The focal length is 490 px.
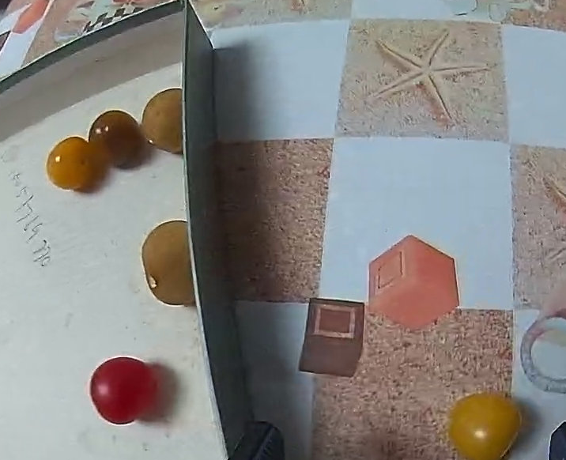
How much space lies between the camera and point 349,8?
0.688 ft

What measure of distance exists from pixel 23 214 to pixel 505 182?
0.696 ft

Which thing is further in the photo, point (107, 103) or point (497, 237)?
point (107, 103)

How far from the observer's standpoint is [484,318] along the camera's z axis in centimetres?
15.0

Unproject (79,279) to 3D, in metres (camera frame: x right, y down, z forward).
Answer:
(-0.086, 0.017, 0.191)

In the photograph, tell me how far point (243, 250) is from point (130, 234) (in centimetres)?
4.9

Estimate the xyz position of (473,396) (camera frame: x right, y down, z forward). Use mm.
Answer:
(56, 50, 132)

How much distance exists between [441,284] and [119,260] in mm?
124

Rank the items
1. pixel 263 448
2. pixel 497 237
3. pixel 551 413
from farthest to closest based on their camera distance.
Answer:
pixel 497 237 → pixel 551 413 → pixel 263 448

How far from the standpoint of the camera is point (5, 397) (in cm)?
18.4

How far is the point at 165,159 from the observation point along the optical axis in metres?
0.20

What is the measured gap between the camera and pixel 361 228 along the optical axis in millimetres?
172

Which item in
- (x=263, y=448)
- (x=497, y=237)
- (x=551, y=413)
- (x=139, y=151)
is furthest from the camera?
(x=139, y=151)

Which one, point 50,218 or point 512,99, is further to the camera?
point 50,218

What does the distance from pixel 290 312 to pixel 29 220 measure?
0.445 ft

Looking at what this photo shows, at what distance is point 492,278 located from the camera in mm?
154

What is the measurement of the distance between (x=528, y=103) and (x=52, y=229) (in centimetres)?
20.8

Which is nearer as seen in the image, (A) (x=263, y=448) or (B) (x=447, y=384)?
(A) (x=263, y=448)

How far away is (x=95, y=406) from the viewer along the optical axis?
15.5 cm

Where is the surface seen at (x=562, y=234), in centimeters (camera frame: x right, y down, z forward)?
(9.8, -0.1, 15.2)

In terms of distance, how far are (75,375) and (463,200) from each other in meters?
0.16

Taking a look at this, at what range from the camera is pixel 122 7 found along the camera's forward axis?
0.25 meters

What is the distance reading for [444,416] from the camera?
0.14 metres
